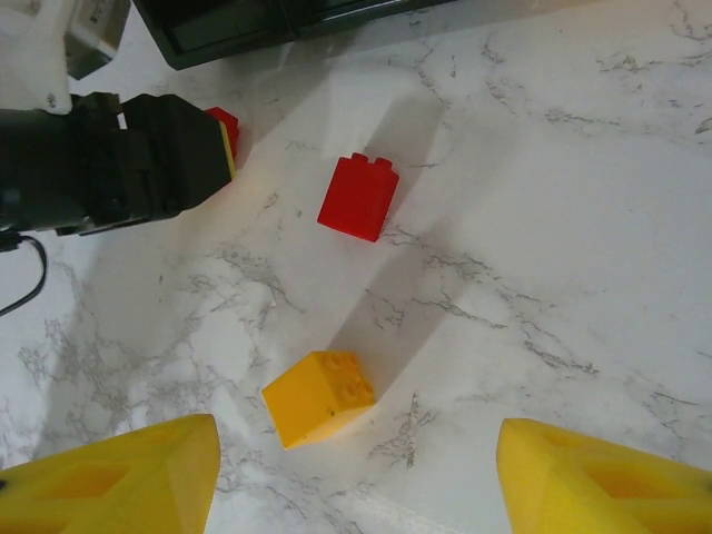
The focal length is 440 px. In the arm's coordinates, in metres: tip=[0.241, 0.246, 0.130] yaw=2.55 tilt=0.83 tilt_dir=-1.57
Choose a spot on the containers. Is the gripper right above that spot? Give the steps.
Containers: pixel (223, 33)
Going straight down, the gripper lands at: (501, 405)
Gap right in the picture ≈ -0.145 m
Gap up in the picture ≈ 0.223 m
Picture right, in the arm's axes = (cos(yaw), sin(yaw)) = (cos(2.55), sin(2.55)) = (-0.830, 0.558)
Picture up, in the arm's axes = (-sin(yaw), cos(yaw)) = (-0.558, -0.830)
Move = gap right · picture right + gap up · picture up = -0.145 · (-0.830, 0.558) + 0.223 · (-0.558, -0.830) = (-0.004, -0.266) m
New position = tip + move = (0.241, 0.246) + (-0.004, -0.266) = (0.237, -0.020) m
Distance to move = √((-0.004)² + (-0.266)²) = 0.266 m
Lined up (within 0.02 m)? 0.266 ≥ 0.02, so no
